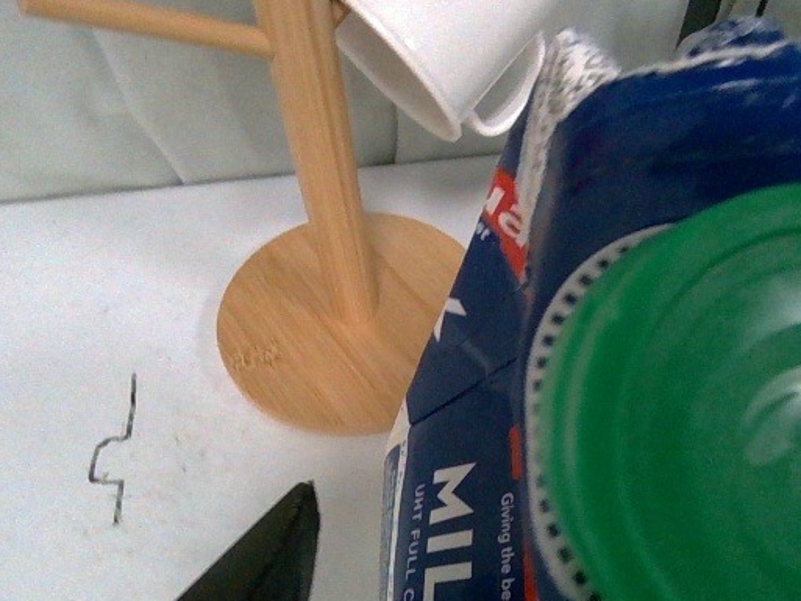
What advance is still needed to bring the fingertips level with the cup? Round it.
approx. 12cm
The cup sideways from the fingers: how far? Round it.
1cm left
